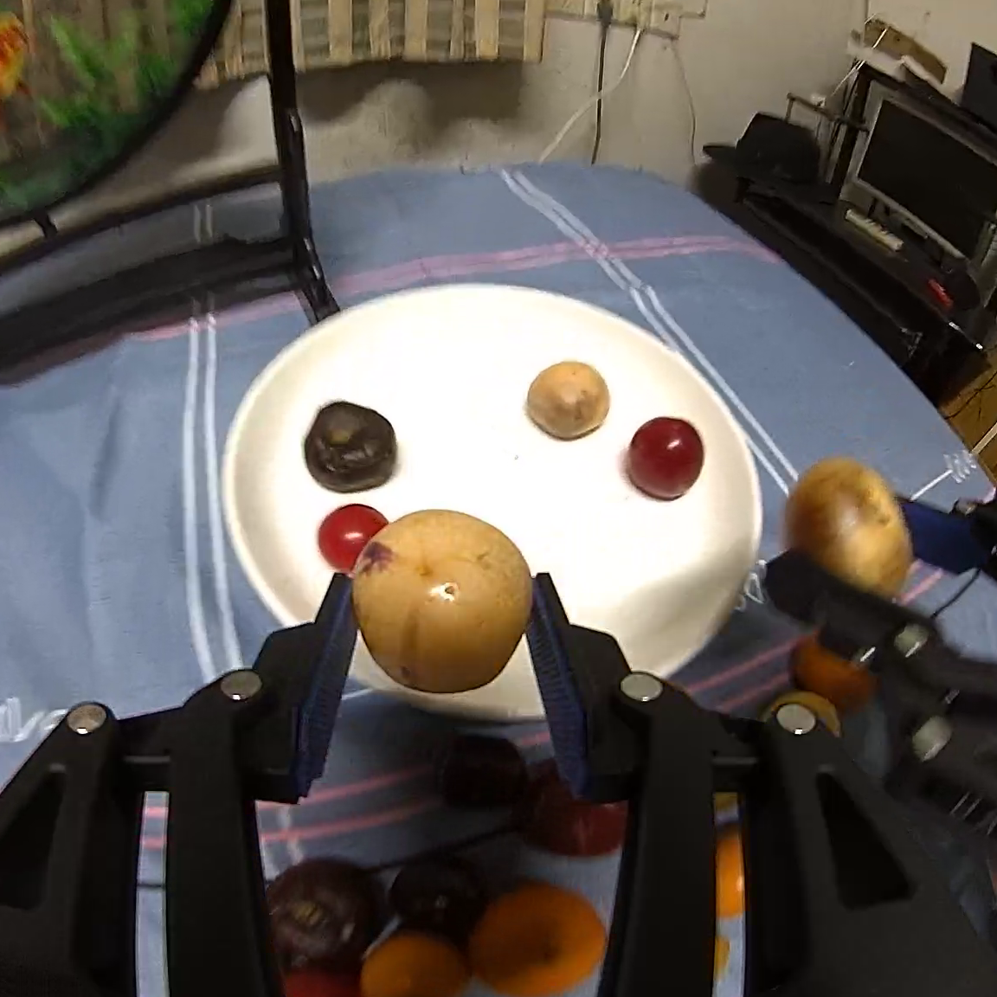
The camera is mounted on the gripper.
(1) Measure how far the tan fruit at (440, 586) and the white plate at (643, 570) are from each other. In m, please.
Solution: ~0.16 meters
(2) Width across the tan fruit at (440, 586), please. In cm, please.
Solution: The tan fruit at (440, 586): about 4 centimeters.
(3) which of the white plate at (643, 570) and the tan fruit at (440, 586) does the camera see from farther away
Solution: I'd go with the white plate.
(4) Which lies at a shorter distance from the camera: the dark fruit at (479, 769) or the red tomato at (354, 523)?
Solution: The dark fruit is nearer the lens.
